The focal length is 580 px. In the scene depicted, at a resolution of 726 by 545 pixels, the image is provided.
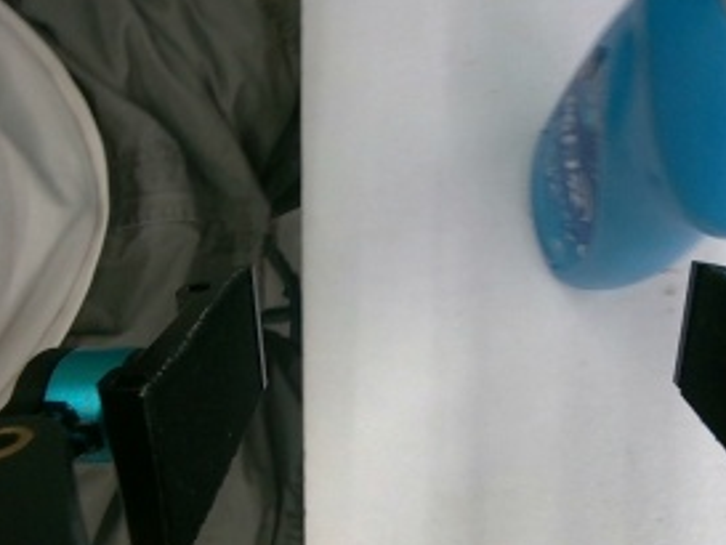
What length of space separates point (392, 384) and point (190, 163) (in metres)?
0.18

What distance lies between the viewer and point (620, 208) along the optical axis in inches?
7.15

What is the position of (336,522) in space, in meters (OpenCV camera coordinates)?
(-0.012, 0.122, 0.284)

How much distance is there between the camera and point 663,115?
0.13 metres

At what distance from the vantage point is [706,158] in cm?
12.9

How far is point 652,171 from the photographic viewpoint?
0.15m

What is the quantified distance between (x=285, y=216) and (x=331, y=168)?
0.08 metres

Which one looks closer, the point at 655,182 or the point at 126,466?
the point at 126,466

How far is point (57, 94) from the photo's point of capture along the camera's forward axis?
30.3 cm

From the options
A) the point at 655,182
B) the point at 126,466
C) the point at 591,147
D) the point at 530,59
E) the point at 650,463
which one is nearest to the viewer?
the point at 126,466

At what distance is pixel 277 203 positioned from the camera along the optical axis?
37.9cm

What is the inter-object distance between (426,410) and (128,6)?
0.865ft

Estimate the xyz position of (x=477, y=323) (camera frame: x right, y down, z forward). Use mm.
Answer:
(58, 25, 286)

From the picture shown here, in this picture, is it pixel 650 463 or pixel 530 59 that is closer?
pixel 650 463

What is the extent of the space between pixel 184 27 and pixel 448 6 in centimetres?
15.1

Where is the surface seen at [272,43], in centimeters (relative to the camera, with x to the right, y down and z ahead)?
(-5.5, -14.1, 35.7)

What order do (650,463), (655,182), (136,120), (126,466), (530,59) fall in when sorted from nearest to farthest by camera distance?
(126,466) < (655,182) < (650,463) < (530,59) < (136,120)

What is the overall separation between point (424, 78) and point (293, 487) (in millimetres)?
227

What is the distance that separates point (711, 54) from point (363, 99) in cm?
20.5

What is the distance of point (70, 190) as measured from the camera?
29.2cm

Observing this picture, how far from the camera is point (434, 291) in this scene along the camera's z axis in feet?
0.95

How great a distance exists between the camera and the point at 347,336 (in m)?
0.29

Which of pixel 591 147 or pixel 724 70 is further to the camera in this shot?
pixel 591 147
